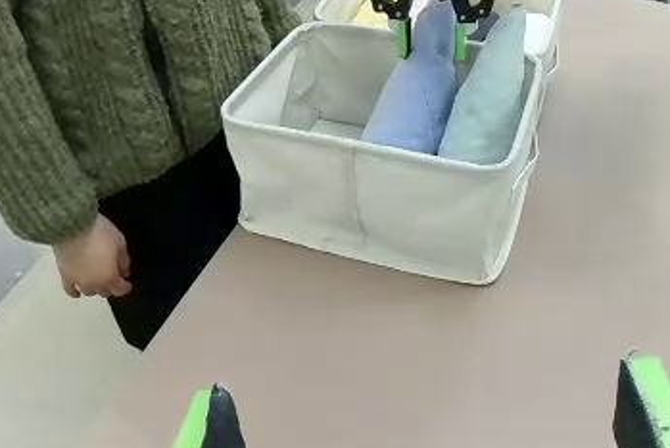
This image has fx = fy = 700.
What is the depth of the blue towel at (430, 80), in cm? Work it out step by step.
Physical span ≈ 6.8 cm
Opposite edges: (393, 67), (456, 89)
Span in pixels = √((456 - 393)² + (89 - 67)²) = 67 px
Depth = focal length · physical span / span in pixels = 700 · 6.8 / 67 = 71.0 cm
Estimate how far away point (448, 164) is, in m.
0.577
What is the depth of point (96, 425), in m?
0.544
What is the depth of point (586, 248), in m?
0.689
